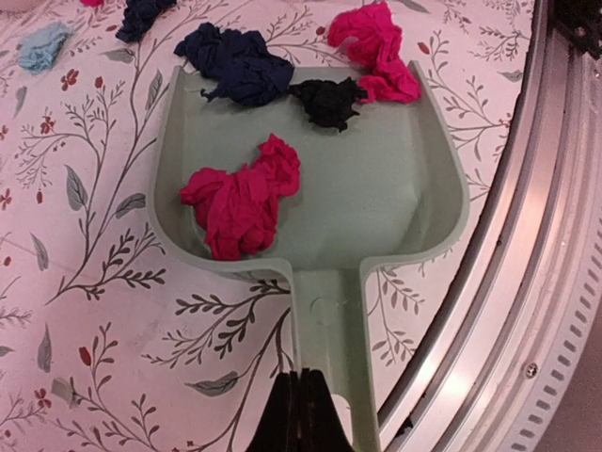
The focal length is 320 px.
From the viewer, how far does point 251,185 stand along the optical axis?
0.121m

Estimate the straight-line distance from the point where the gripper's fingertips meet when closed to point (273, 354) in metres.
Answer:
0.060

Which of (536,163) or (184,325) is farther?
(536,163)

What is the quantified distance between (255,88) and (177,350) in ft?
0.462

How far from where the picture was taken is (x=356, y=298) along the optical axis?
11.3 centimetres

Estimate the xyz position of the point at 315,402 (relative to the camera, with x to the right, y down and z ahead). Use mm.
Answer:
(4, 46, 73)

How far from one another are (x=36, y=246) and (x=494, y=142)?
0.294m

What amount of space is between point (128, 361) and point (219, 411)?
5.6cm

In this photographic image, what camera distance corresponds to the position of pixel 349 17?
0.158m

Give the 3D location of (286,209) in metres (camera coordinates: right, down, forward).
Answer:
(-0.006, -0.006, 0.151)

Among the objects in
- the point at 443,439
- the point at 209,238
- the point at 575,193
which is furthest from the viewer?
the point at 575,193

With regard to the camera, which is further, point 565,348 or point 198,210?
point 565,348

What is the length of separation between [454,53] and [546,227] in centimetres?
13.3

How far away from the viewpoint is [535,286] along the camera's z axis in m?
0.161

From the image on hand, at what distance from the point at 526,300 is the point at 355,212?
0.411 feet

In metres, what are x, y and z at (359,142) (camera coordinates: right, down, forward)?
(0.032, -0.041, 0.161)

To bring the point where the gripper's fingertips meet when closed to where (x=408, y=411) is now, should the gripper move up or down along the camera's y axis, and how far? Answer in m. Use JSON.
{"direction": "down", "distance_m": 0.051}

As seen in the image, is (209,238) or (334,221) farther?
(334,221)

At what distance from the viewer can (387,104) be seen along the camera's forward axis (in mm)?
167

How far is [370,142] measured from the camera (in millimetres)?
161

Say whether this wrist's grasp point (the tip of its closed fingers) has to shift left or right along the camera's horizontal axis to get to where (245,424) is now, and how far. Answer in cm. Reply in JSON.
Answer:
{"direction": "left", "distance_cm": 2.8}

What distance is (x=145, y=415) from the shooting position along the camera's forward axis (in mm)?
140

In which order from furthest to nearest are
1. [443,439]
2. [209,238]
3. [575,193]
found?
[575,193], [443,439], [209,238]

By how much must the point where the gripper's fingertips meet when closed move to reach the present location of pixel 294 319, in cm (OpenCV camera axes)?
(-0.1, -1.8, 1.3)

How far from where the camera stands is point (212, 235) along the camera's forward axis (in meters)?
0.121

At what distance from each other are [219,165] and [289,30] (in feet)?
0.333

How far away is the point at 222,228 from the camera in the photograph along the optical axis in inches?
4.72
